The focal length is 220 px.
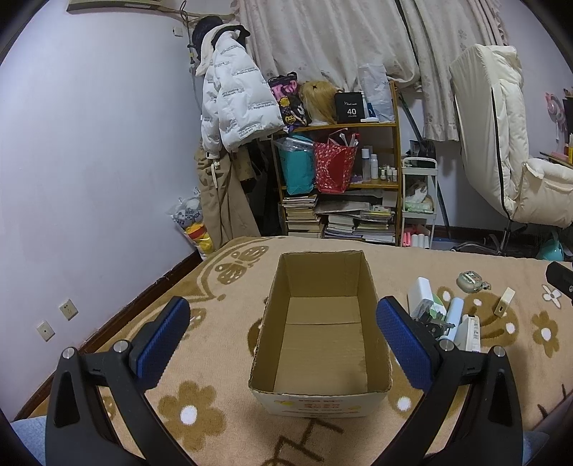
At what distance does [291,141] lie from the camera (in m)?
1.10

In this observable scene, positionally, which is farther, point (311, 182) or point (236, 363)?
point (311, 182)

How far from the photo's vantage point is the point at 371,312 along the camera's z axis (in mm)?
286

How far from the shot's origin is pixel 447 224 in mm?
1200

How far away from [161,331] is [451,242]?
5.330 ft

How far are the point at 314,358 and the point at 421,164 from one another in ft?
3.38

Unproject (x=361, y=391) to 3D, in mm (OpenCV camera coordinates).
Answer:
(109, 221, 239)

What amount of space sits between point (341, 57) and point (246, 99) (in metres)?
0.64

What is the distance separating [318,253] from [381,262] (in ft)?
0.74

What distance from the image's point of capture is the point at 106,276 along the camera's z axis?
2.925ft

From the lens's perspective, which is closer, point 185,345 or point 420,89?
point 185,345

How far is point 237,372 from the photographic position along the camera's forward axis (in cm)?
29.7

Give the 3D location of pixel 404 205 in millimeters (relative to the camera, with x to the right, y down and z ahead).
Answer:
(636, -150, 1035)

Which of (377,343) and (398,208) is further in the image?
(398,208)

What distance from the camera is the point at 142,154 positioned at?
1.03m

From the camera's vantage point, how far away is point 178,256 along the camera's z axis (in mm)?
1340

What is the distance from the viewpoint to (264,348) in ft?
0.81
